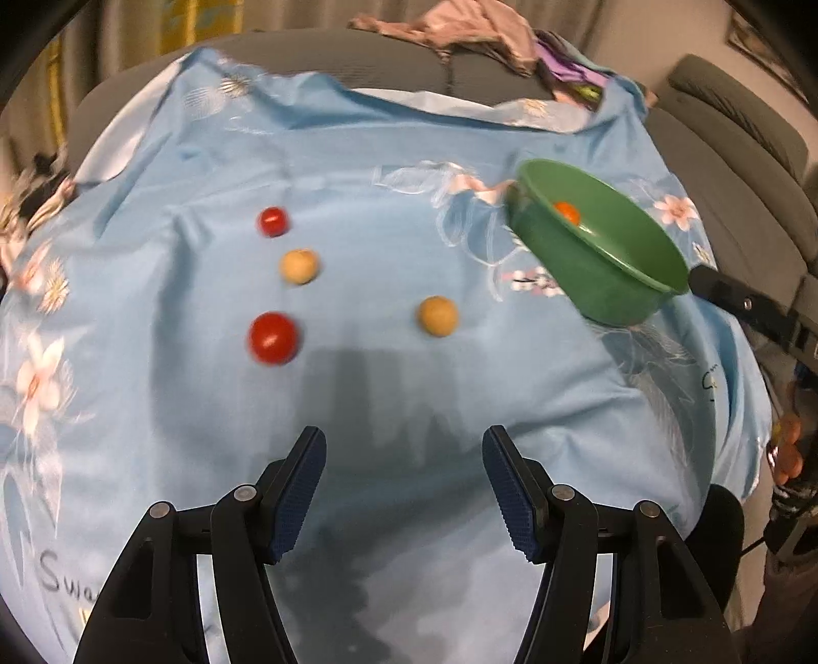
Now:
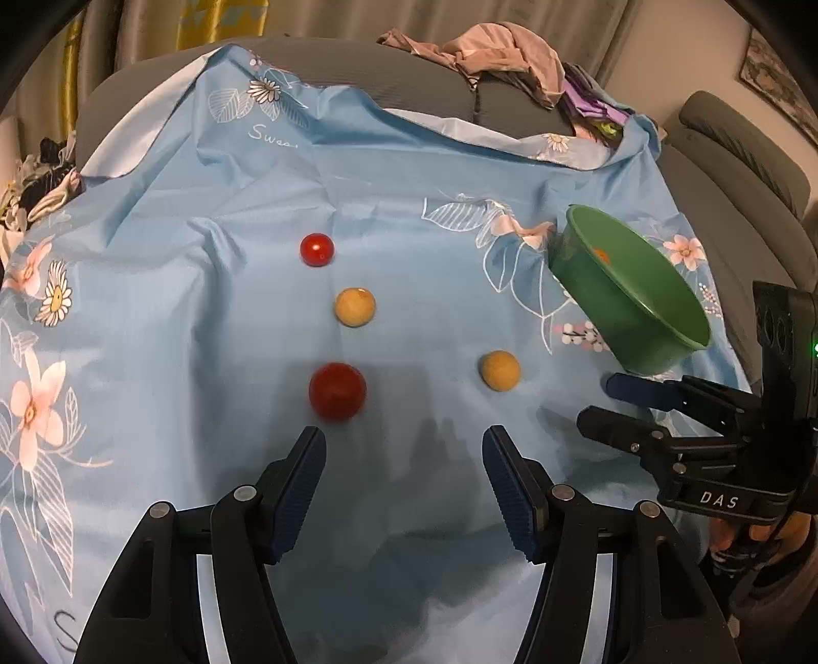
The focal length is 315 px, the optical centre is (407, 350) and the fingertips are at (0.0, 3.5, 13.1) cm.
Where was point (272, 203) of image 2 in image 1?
[236, 186]
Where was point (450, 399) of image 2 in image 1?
[382, 346]
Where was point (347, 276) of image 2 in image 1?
[300, 242]
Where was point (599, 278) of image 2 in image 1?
[554, 226]
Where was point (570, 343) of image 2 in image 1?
[521, 289]
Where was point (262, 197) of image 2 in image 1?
[228, 182]
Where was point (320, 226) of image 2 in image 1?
[276, 200]
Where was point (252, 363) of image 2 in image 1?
[209, 323]
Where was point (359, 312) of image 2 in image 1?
[302, 270]
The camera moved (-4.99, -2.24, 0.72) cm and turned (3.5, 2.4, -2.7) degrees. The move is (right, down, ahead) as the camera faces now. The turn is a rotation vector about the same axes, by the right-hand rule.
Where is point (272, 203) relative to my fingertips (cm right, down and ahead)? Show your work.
Match in image 1: (236, 186)
Lens distortion: too large to triangulate
Depth ≈ 22.7 cm
Right of the camera ≈ -11.4 cm
Down from the camera ≈ -12.3 cm
Offset = (right, down, depth) − fingertips = (-11.4, -12.3, 22.7) − (0.0, 3.5, 13.1) = (-11.4, -15.8, 9.6) cm
Between the fingers? no
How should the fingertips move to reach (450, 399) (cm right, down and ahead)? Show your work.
Match in image 1: (382, 346)
Lens distortion: small
Corrected for the turn = (382, 346) rotated by (-3.5, -2.4, 2.7) degrees = (368, 364)
Shift in x = 368 − 450 = -82 px
Pixels from centre = 368 − 407 = -39 px
Depth = (focal length × move right − pixels from centre × move ahead) ÷ shift = (315 × (-4.99) − (-39) × 0.72) ÷ (-82) = (-1571.85 − (-28.08)) ÷ (-82) = -1543.77 ÷ (-82) = 18.8 cm
Right of the camera = (x − centre x) × depth ÷ focal length = (450 − 407) × 18.8 ÷ 315 = 2.6 cm
Down from the camera = (y − centre y) × depth ÷ focal length = (399 − 350) × 18.8 ÷ 315 = 2.9 cm
Offset = (right, down, depth) − fingertips = (2.6, 2.9, 18.8) − (0.0, 3.5, 13.1) = (2.6, -0.6, 5.7) cm
Between the fingers? no
